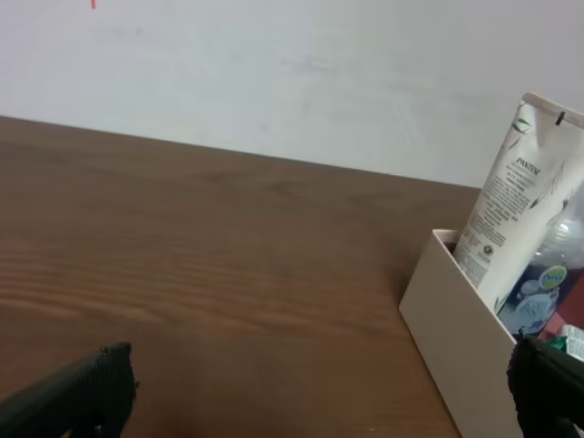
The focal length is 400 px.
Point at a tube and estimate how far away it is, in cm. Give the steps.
Position in the image: (559, 140)
Opposite edges: (465, 272), (573, 110)
Size in the image = √((573 − 465)² + (272 − 110)²) = 195 px
Actual size ≈ 12.8 cm
Distance from the camera = focal length × actual size ÷ size in the image = 400 × 12.8 ÷ 195 = 26.3 cm
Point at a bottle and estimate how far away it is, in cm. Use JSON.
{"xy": [559, 263], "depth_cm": 31.2}
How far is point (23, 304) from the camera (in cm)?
29.0
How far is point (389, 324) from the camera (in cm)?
35.7
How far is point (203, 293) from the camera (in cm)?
33.8
